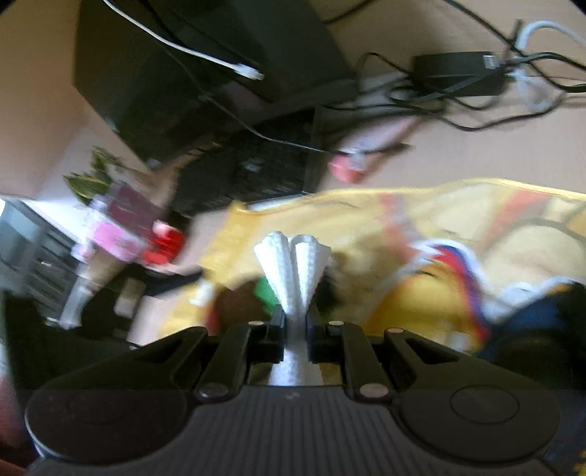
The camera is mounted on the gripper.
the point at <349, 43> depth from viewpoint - 11.6 in
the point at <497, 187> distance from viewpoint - 6.6 in
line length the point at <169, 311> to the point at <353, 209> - 12.3 in
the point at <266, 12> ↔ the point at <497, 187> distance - 9.6 in
